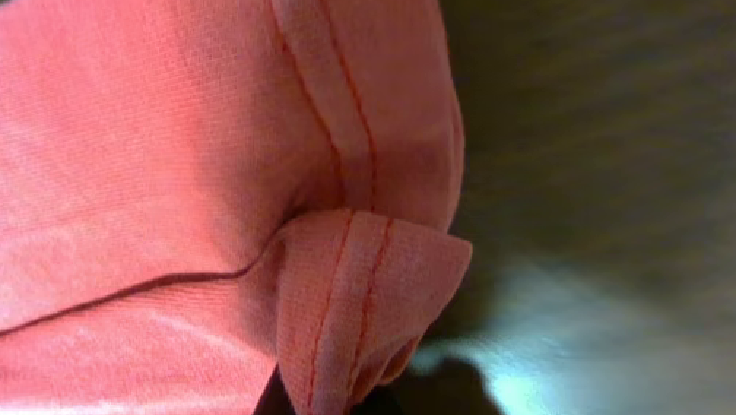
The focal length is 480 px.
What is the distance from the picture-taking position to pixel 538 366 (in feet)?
0.311

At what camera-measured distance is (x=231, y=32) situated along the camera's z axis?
8.0 centimetres

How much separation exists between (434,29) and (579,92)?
2.6 centimetres

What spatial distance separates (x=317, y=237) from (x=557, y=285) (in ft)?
0.147

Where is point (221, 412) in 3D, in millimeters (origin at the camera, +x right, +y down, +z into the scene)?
(-33, 46, 102)

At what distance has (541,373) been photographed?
0.312 ft

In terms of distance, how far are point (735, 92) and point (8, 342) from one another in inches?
6.16

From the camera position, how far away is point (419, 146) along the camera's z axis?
83 millimetres

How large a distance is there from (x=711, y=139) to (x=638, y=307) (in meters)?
0.031

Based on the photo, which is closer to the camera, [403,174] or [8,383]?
[403,174]

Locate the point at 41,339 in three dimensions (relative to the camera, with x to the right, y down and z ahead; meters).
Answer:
(-0.078, 0.032, 0.106)

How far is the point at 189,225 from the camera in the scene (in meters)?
0.092

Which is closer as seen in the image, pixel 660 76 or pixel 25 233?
pixel 660 76

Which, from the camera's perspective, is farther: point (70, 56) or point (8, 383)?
point (8, 383)

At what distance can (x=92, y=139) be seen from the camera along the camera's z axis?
90 millimetres

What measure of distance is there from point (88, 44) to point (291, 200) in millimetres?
48

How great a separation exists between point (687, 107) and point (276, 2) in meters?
0.067

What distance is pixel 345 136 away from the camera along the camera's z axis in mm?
84

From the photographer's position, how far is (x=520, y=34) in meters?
0.079

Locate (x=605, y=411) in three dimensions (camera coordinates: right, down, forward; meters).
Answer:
(0.046, 0.040, 0.095)

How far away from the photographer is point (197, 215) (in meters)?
0.090
